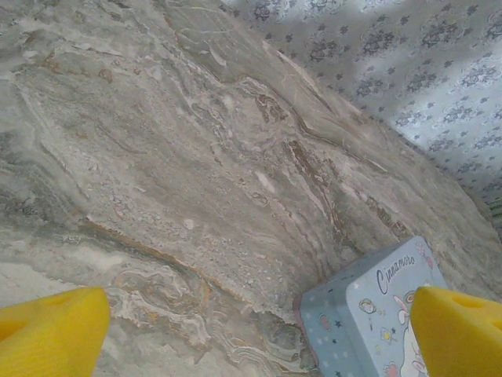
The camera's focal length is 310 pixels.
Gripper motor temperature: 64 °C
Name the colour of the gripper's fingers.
yellow

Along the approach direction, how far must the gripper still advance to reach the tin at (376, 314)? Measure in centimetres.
about 13.2 centimeters

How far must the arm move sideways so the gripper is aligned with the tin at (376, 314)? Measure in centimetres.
right: 10.7 centimeters

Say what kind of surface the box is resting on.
The box is resting on a grey and beige surface with marble-like veins.

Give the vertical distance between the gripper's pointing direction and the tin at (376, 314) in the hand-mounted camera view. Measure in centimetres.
down: 14.8 centimeters

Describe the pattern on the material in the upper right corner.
small floral print

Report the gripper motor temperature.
The gripper motor temperature is 64 °C.

